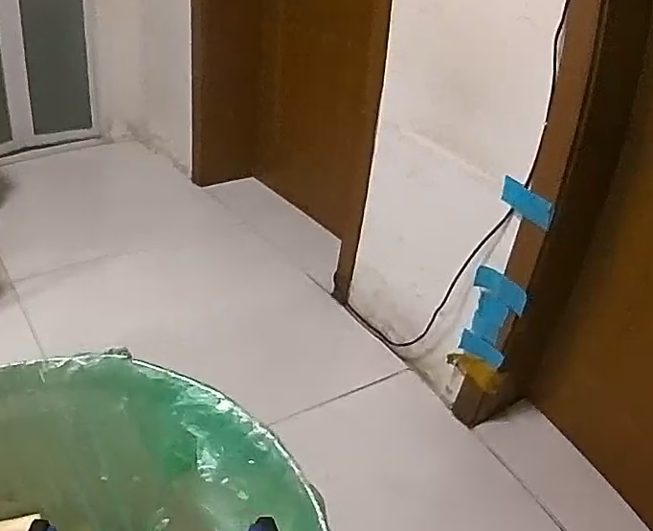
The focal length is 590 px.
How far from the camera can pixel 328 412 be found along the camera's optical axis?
4.230 ft

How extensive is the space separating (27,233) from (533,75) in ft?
5.19

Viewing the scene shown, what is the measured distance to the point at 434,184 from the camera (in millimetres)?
1291

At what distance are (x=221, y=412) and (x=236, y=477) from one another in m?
0.03

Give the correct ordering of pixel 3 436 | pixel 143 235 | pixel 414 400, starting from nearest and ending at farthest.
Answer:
pixel 3 436
pixel 414 400
pixel 143 235

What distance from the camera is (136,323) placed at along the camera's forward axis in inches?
57.37

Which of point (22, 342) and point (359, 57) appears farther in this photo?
point (359, 57)

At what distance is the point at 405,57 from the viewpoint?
125.7 cm

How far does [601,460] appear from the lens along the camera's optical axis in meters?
1.26

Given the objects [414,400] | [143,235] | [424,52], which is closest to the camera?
[424,52]

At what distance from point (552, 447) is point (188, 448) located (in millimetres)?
1245

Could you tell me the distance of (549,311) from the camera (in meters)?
1.25

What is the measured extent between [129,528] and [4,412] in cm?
9.9

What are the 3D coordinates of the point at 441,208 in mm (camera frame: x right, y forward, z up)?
(258, 1286, 130)

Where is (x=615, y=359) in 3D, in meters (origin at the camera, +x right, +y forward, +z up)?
(0.661, 1.202, -0.169)

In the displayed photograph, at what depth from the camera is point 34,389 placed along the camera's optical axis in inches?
10.63

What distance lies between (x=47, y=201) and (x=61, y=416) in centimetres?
191.9

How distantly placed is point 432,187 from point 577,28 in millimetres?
510

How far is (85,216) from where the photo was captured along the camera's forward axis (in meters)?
1.90

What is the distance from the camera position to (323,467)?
1.15 meters

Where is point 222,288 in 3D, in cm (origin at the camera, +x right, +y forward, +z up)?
(-29.1, 163.8, -6.3)

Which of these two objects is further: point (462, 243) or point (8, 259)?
point (8, 259)

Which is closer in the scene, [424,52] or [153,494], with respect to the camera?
[153,494]
